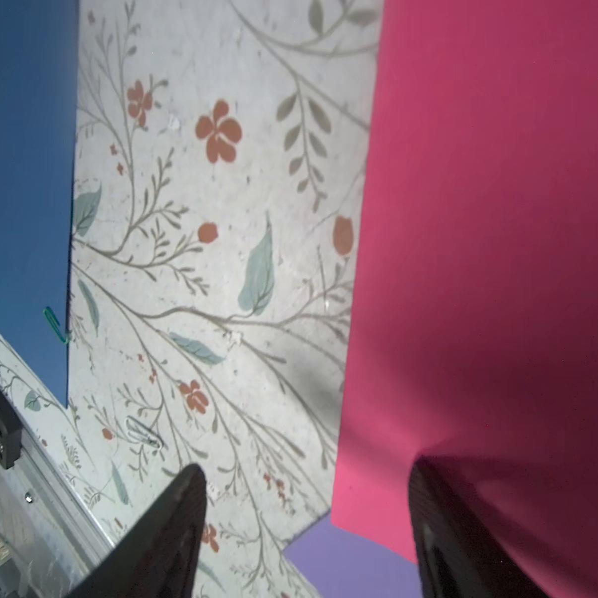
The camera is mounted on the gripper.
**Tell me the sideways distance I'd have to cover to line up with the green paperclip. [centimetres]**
left 14.4 cm

